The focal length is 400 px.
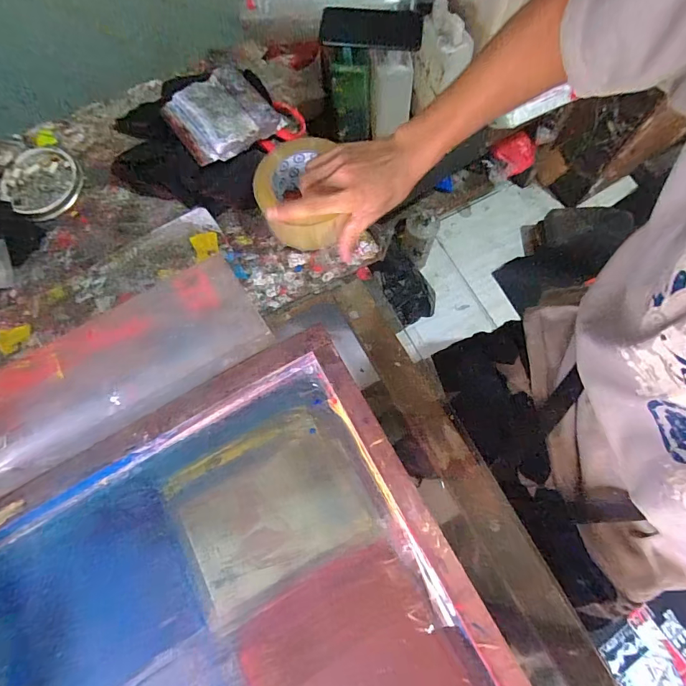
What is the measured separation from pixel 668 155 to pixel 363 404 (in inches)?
50.58

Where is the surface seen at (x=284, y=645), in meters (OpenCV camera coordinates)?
(-0.054, 0.280, 0.368)

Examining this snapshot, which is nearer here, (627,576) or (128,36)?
(627,576)

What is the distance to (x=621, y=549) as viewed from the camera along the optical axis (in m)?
0.41

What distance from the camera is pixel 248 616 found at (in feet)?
1.23

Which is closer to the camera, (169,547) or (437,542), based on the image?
(437,542)

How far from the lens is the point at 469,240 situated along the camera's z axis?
1.20m

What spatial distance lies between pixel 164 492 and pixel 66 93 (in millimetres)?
884

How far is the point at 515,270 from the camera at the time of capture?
1.14m

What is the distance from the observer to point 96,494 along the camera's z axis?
410 millimetres

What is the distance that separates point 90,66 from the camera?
0.82m

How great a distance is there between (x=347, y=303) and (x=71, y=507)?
1.162 ft

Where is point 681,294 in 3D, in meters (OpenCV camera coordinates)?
(0.231, -0.033, 0.270)

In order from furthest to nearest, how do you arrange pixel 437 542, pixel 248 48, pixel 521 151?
pixel 521 151 > pixel 248 48 > pixel 437 542

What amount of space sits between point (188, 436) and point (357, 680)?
0.28 m

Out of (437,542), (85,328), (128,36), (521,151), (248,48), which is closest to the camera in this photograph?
(437,542)

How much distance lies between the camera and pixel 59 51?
2.526 ft

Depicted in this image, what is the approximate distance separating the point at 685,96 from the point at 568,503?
0.38m

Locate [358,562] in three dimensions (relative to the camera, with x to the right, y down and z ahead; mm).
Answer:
(16, 212, 384)

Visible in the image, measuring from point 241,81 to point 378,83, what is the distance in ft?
0.96

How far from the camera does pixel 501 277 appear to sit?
1.14 metres

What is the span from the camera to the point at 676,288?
275 millimetres

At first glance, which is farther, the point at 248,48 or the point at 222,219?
the point at 248,48
